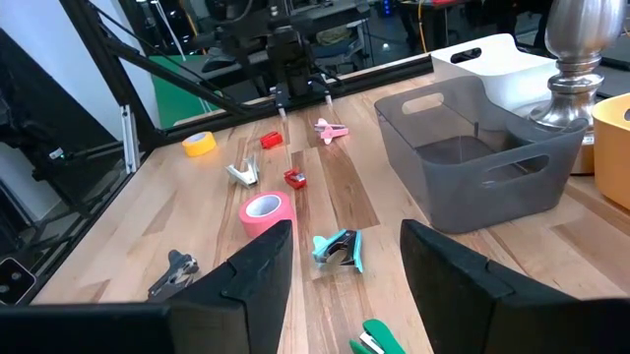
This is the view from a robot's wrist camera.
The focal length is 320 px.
**Question:** How far would the fingers have to move in a straight line to touch the pink tape roll at 268,207?
**Answer:** 285 millimeters

**Question:** which way to nudge the arm for the orange bin at 611,113, left or right
**Answer:** Right

**Question:** Please estimate how far the orange bin at 611,113 lies ahead of the gripper tips along its pointing axis.
**Answer:** 179 millimeters

